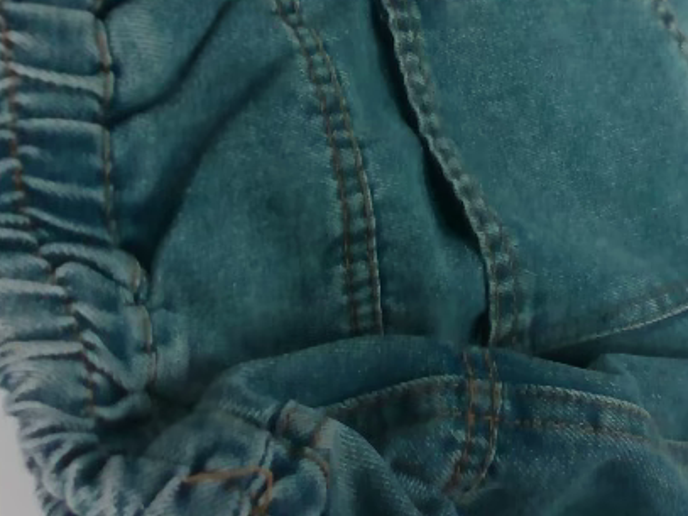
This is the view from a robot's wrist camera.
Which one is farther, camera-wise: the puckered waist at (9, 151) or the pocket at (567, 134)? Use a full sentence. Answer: Comparing the puckered waist at (9, 151) with the pocket at (567, 134), the object at greater depth is the pocket.
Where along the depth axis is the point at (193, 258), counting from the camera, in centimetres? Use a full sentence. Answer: The point at (193, 258) appears at a camera distance of 22.1 cm.
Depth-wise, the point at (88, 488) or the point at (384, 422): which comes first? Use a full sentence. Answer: Comparing how far the point at (88, 488) and the point at (384, 422) are from the camera, the nearer is the point at (88, 488).
